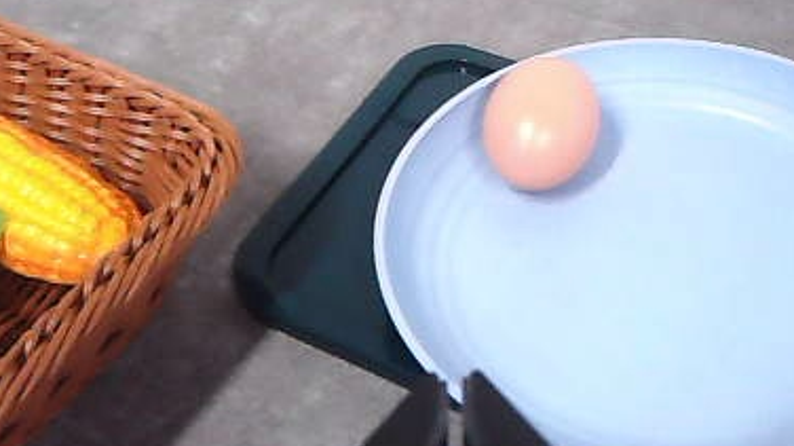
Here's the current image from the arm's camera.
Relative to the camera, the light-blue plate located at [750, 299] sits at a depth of three hundred twenty-seven millimetres.
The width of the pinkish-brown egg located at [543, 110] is forty-two millimetres.
